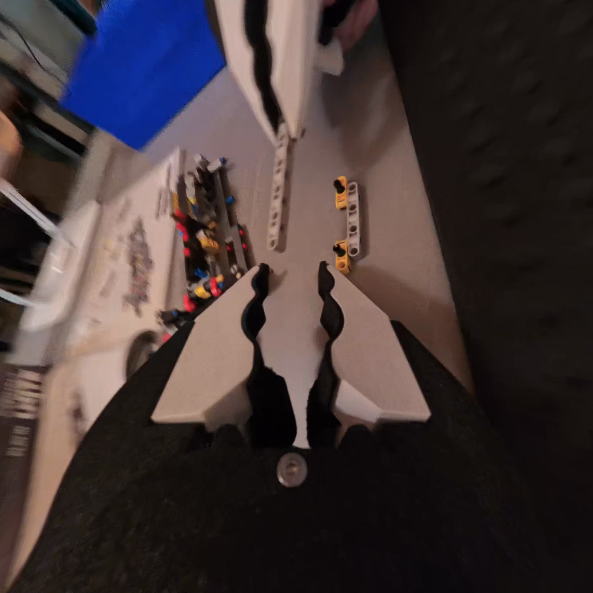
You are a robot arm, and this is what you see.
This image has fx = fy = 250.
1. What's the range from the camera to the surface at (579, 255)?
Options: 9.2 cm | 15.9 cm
9.2 cm
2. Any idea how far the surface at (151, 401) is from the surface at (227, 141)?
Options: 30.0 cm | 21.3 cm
30.0 cm
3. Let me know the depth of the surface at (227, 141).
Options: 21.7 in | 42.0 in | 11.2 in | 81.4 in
11.2 in
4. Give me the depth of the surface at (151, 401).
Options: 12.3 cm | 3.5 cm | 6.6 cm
6.6 cm
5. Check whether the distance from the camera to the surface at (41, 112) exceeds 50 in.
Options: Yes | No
Yes
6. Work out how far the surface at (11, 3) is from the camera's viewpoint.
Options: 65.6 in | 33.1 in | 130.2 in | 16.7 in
130.2 in
